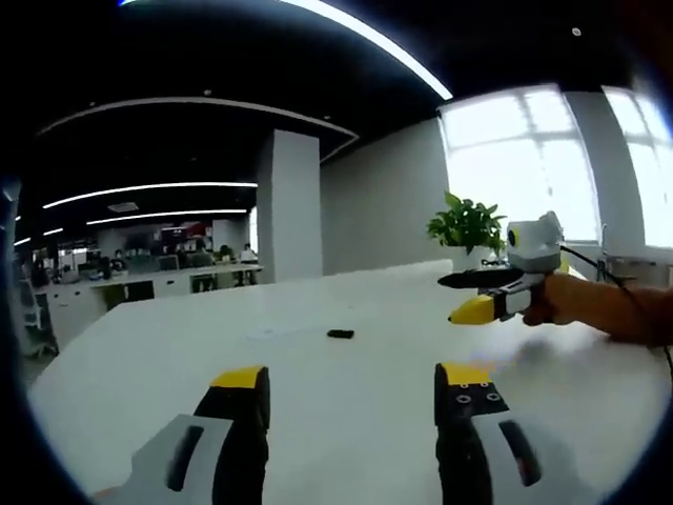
Question: Estimate how far from the lens the spot at pixel (182, 219) is.
Answer: Around 4.11 meters

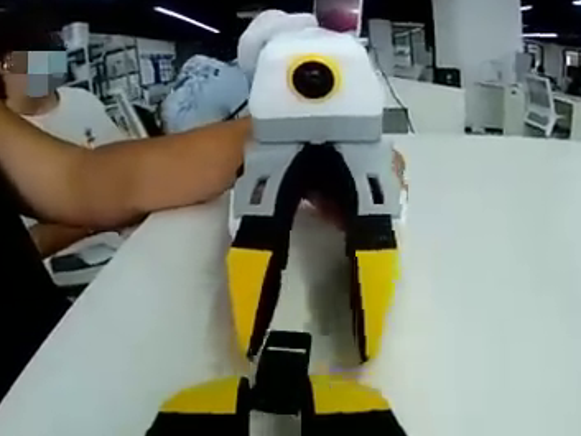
Question: Estimate how far from the lens the spot at pixel (30, 385) is.
Answer: Around 0.13 meters

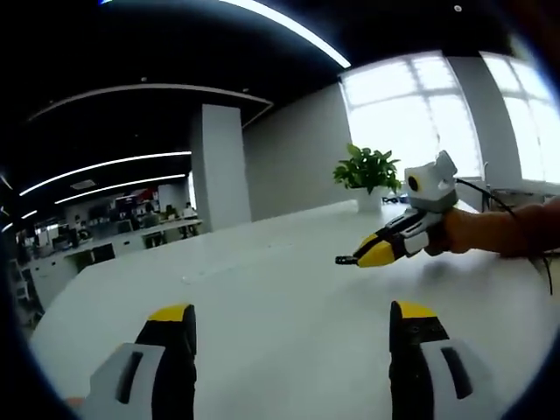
Question: Estimate how far from the lens the spot at pixel (323, 94) is.
Answer: Around 2.33 meters

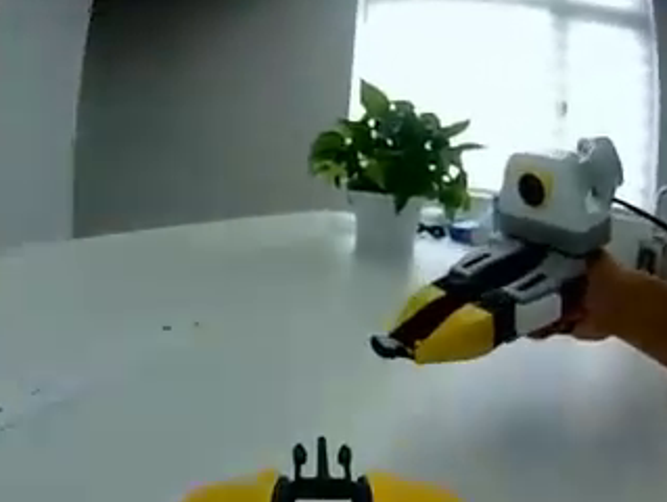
Question: Estimate how far from the lens the spot at pixel (82, 490) is.
Answer: Around 0.17 meters

